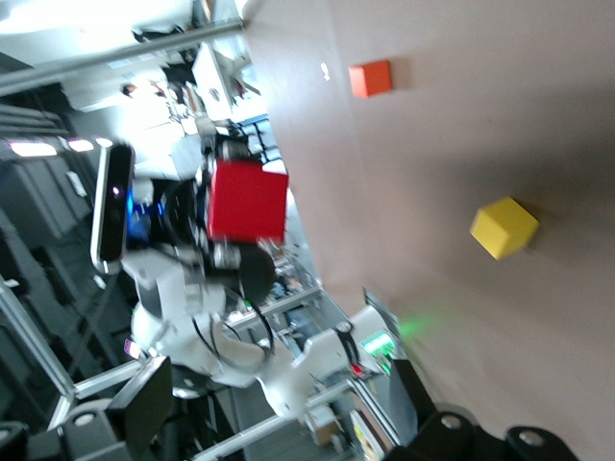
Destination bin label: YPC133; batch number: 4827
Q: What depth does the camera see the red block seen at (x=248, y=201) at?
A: 259 mm
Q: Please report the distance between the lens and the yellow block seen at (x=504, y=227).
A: 450 mm
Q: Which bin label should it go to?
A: It should go to the bin labelled YPC133.
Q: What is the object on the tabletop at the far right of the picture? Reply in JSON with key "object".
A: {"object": "yellow block"}
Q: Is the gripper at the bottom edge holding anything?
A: No, the gripper at the bottom edge isn't holding anything.
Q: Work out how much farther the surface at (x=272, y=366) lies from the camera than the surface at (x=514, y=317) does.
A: 423 mm
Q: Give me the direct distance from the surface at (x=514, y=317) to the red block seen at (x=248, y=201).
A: 484 mm
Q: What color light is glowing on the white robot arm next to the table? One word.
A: Green
